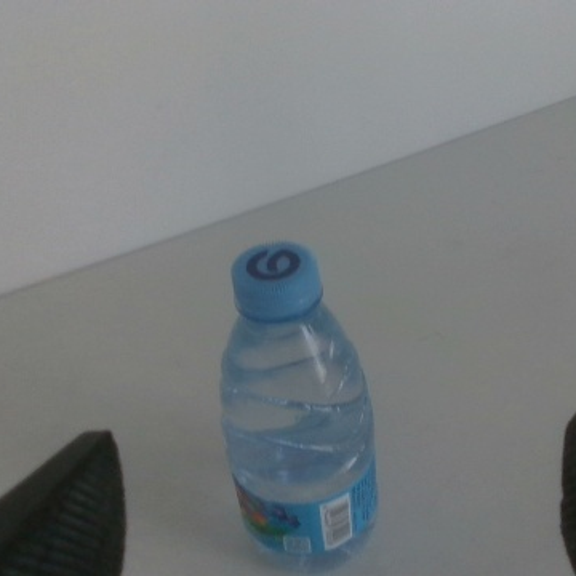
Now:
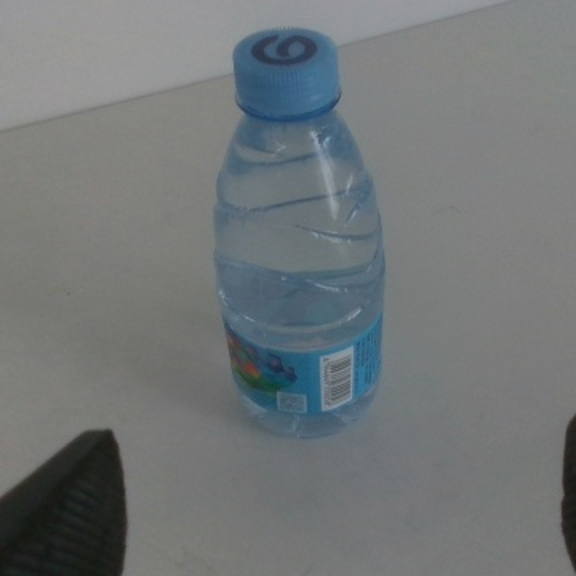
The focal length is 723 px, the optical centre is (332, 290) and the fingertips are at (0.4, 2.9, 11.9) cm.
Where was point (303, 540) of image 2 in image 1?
out of view
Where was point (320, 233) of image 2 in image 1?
[312, 405]
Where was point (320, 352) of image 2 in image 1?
[320, 501]
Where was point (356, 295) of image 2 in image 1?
[347, 451]
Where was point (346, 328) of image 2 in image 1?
[341, 479]
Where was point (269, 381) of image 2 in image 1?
[275, 527]
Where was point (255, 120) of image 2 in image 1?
[251, 322]
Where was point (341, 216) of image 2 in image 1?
[330, 389]
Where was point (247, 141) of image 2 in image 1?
[244, 337]
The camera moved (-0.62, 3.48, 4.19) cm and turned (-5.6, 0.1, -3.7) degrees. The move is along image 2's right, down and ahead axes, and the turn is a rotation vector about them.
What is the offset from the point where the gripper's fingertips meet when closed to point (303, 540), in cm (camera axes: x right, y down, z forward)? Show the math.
In image 1: out of view, so can't triangulate
Depth by eye ≈ 27.5 cm
Right of the camera = (x - centre x) · depth / focal length = (303 - 332) · 27.5 / 723 = -1.1 cm
Down from the camera = (y - centre y) · depth / focal length = (540 - 290) · 27.5 / 723 = 9.5 cm
Offset = (right, down, depth) - fingertips = (-1.1, 9.5, 27.5) - (0.4, 2.9, 11.9) = (-1.5, 6.6, 15.6) cm
Is that point where the fingertips would close? no
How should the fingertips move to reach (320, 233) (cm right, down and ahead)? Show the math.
In image 1: (312, 405)
Lens distortion: small
Corrected for the turn = (312, 405) rotated by (5.6, -0.1, 3.7) degrees = (306, 332)
Disparity in y = 332 - 233 = 99 px
Pixels from centre = 332 - 290 = 42 px
Depth = (focal length · move down - pixels from centre · move ahead) / disparity = (723 · 3.48 - 42 · 4.19) / 99 = (2516.04 - 175.98) / 99 = 2340.06 / 99 = 23.6 cm
Right of the camera = (x - centre x) · depth / focal length = (320 - 332) · 23.6 / 723 = -0.4 cm
Down from the camera = (y - centre y) · depth / focal length = (233 - 290) · 23.6 / 723 = -1.9 cm
Offset = (right, down, depth) - fingertips = (-0.4, -1.9, 23.6) - (0.4, 2.9, 11.9) = (-0.8, -4.8, 11.7) cm
Is that point where the fingertips would close? no
